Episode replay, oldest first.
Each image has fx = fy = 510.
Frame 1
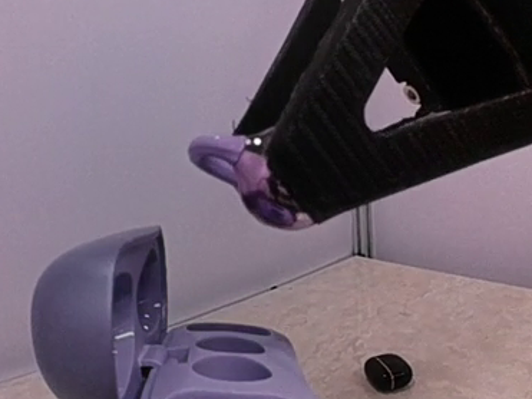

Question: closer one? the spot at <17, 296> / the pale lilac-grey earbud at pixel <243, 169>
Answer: pale lilac-grey earbud at pixel <243, 169>

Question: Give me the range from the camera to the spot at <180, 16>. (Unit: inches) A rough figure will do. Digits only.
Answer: 28

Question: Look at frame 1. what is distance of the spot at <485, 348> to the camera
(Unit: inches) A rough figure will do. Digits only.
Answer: 22

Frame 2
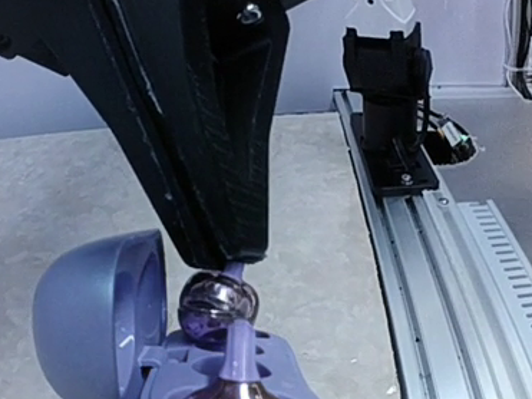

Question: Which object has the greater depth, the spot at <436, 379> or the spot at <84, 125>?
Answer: spot at <84, 125>

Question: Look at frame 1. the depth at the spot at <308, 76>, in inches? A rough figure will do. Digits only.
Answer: 3

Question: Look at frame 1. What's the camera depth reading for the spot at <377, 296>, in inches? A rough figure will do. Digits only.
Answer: 30

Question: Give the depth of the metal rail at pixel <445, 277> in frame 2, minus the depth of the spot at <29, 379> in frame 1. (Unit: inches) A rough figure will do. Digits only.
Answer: -7

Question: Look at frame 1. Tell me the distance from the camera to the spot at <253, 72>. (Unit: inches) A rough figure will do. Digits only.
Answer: 32

